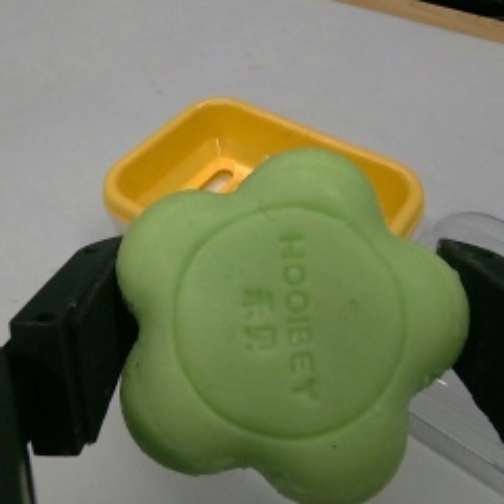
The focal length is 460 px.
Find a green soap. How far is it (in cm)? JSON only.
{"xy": [301, 309], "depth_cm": 6.8}
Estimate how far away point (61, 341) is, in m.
0.07
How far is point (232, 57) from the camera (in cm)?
33.5
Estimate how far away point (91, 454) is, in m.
0.17
